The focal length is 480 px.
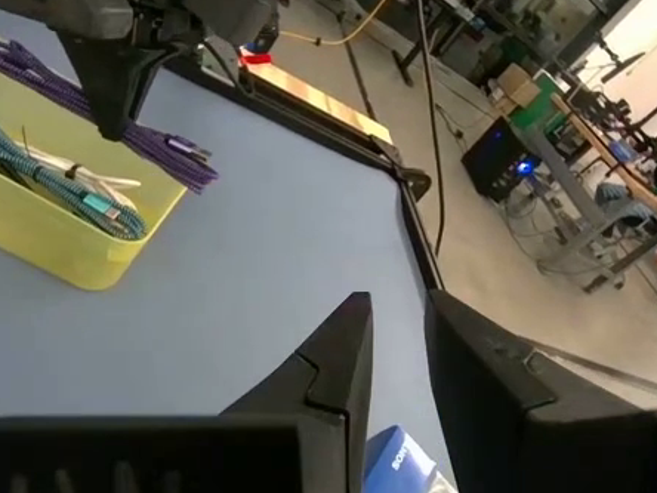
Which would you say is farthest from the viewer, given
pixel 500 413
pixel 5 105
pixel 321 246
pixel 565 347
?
pixel 565 347

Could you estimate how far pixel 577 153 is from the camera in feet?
11.295

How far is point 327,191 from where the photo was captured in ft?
2.035

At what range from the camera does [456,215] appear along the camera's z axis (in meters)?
2.920

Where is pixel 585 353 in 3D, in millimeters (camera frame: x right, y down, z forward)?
(1460, 605, 2632)

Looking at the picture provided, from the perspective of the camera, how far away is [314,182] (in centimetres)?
61.6

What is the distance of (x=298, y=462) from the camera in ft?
0.113

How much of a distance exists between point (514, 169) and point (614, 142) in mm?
694

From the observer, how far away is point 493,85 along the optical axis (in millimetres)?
4961

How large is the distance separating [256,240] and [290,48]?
117.98 inches

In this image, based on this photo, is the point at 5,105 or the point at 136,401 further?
the point at 5,105

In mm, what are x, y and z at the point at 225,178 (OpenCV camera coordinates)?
(-109, -73, 521)

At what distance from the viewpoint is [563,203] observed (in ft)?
11.461

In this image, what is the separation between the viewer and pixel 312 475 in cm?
3.8

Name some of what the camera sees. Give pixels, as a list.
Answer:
- teal-green cable (2,144)

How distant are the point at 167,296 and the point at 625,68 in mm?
4292

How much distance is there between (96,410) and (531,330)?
2.516 meters
